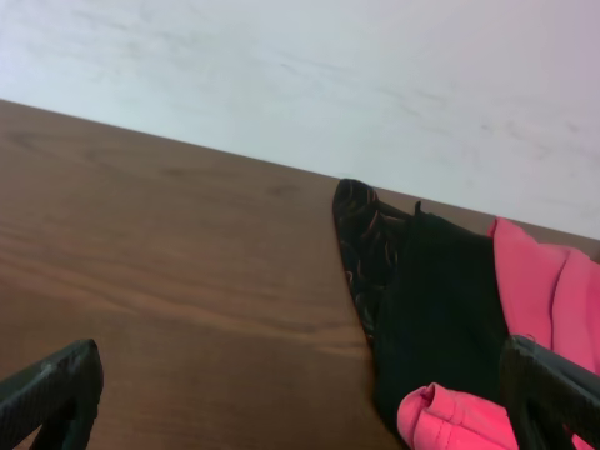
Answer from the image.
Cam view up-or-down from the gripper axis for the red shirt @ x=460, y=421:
Down.
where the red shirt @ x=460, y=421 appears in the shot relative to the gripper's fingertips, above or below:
Below.
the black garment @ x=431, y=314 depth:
0.37 meters.
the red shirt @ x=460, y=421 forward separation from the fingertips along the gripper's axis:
0.09 meters.
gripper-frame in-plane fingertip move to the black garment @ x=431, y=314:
Right by 0.12 meters, then down by 0.16 meters.
